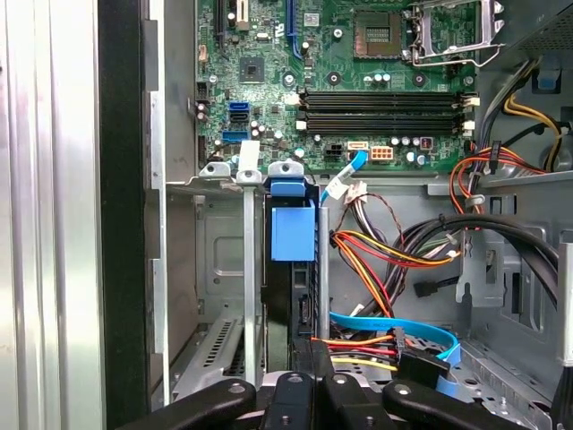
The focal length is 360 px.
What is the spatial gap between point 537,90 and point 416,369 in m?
0.317

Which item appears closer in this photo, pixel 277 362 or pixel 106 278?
pixel 106 278

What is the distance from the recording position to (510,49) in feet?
0.914

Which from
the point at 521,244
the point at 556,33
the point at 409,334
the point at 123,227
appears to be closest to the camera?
the point at 123,227

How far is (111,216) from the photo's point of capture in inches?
6.11

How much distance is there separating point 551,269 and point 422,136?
148 millimetres

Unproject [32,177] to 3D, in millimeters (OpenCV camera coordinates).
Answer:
(-239, -39, 329)

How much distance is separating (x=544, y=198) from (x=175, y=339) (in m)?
0.261

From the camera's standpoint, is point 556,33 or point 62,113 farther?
point 62,113

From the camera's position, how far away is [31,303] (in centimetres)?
33.3

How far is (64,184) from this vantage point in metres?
0.330

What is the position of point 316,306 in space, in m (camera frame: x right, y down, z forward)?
(0.016, 0.046, 0.185)

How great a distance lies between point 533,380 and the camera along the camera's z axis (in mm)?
241

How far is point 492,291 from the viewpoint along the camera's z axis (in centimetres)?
27.4

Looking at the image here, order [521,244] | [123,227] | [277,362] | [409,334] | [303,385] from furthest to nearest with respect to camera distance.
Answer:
[521,244] > [409,334] > [277,362] > [123,227] > [303,385]

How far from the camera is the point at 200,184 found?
192 millimetres

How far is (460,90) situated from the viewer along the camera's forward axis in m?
0.303

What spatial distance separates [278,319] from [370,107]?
8.15 inches

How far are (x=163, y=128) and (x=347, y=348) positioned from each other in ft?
0.448

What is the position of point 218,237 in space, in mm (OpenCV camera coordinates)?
(-63, 17, 328)

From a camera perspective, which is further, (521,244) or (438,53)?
(438,53)

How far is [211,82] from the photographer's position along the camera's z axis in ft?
1.003

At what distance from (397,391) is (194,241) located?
248 millimetres
